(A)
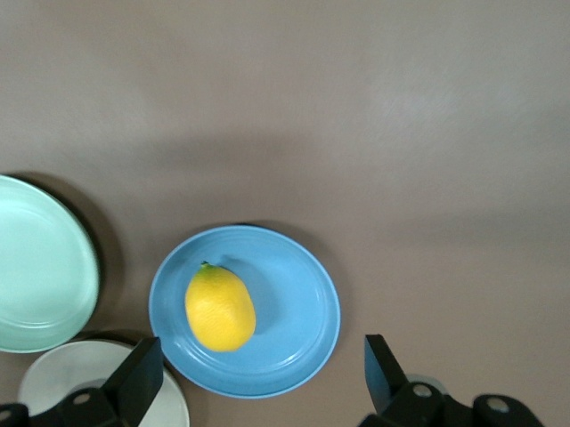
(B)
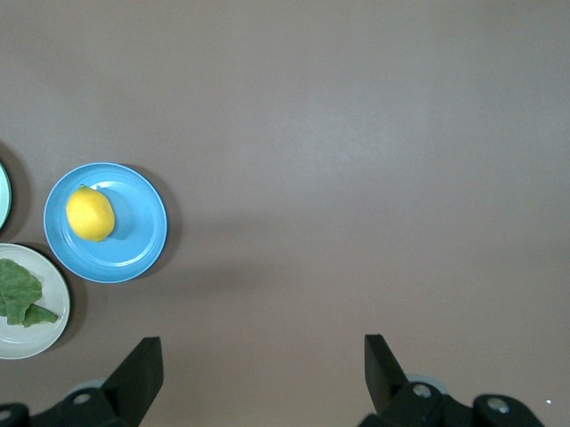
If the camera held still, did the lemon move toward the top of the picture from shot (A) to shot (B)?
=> yes
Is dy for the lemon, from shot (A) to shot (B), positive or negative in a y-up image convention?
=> positive
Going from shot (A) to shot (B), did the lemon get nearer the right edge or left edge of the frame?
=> left edge
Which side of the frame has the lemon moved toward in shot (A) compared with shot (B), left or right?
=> right
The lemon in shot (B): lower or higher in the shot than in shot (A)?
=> higher
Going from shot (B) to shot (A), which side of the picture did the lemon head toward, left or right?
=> right
